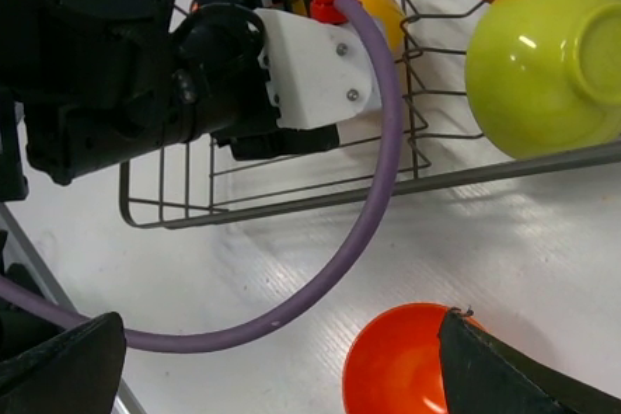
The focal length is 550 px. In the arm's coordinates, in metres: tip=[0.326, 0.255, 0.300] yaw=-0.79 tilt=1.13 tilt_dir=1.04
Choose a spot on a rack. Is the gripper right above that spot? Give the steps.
Rack: pixel (182, 185)
Where the gripper would land: (485, 352)
Offset right in the image ~ -0.284 m
Offset up in the image ~ 0.168 m
Image right, in the arm's axes = (cos(yaw), sin(yaw)) = (cos(-0.79), sin(-0.79)) = (0.704, -0.710)
Image up, in the arm's axes = (-sin(yaw), cos(yaw)) = (0.710, 0.704)
Move = offset right * image right + offset up * image up = -0.284 * (0.704, -0.710) + 0.168 * (0.710, 0.704) = (-0.081, 0.320) m
Goal = tip + move = (0.326, 0.255) + (-0.081, 0.320) = (0.245, 0.575) m
Distance to move = sqrt((-0.081)**2 + 0.320**2) = 0.330 m
Lined up (within 0.02 m)? 0.330 >= 0.02, so no
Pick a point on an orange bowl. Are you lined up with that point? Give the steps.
Orange bowl: pixel (394, 402)
Where the gripper would land: (485, 352)
Offset right in the image ~ -0.061 m
Offset up in the image ~ -0.035 m
Image right, in the arm's axes = (cos(yaw), sin(yaw)) = (cos(-0.79), sin(-0.79)) = (0.704, -0.710)
Image up, in the arm's axes = (-sin(yaw), cos(yaw)) = (0.710, 0.704)
Move = offset right * image right + offset up * image up = -0.061 * (0.704, -0.710) + (-0.035) * (0.710, 0.704) = (-0.068, 0.019) m
Goal = tip + move = (0.326, 0.255) + (-0.068, 0.019) = (0.258, 0.274) m
Distance to move = sqrt((-0.068)**2 + 0.019**2) = 0.071 m
Lined up (within 0.02 m)? 0.071 >= 0.02, so no
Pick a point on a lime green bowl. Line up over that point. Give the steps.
Lime green bowl: pixel (562, 52)
Where the gripper would land: (485, 352)
Offset right in the image ~ 0.071 m
Offset up in the image ~ 0.153 m
Image right, in the arm's axes = (cos(yaw), sin(yaw)) = (cos(-0.79), sin(-0.79)) = (0.704, -0.710)
Image up, in the arm's axes = (-sin(yaw), cos(yaw)) = (0.710, 0.704)
Move = offset right * image right + offset up * image up = 0.071 * (0.704, -0.710) + 0.153 * (0.710, 0.704) = (0.159, 0.057) m
Goal = tip + move = (0.326, 0.255) + (0.159, 0.057) = (0.485, 0.312) m
Distance to move = sqrt(0.159**2 + 0.057**2) = 0.169 m
Already lined up (within 0.02 m)? 0.169 >= 0.02, so no
